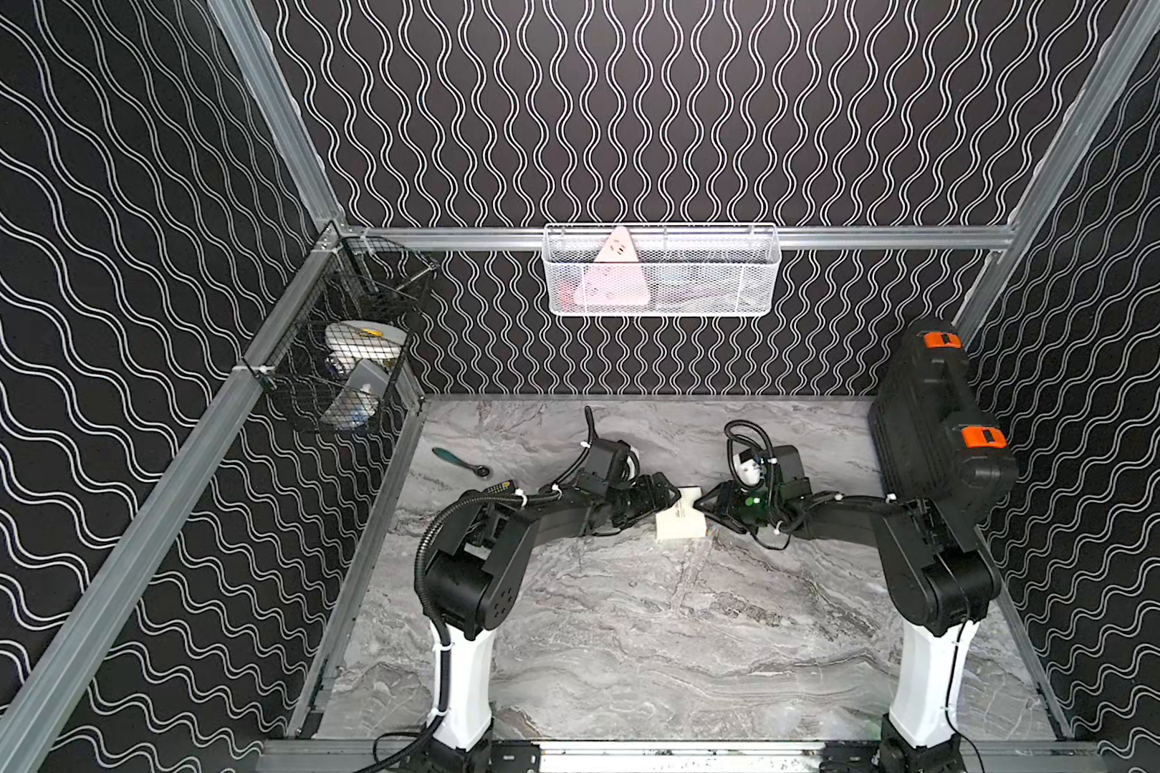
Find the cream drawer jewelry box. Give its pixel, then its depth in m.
(683, 521), 0.994 m
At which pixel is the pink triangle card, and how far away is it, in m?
(618, 279), 0.878 m
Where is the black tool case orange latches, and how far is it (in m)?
(940, 453), 0.839 m
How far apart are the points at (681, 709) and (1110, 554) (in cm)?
65.1
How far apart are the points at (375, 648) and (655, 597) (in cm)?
46.9
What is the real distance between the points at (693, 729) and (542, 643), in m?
0.275
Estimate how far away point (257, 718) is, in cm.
77.2
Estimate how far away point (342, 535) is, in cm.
98.5
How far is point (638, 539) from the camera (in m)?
0.992
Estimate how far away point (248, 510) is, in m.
0.744
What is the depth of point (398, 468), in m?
1.138
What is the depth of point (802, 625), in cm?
90.2
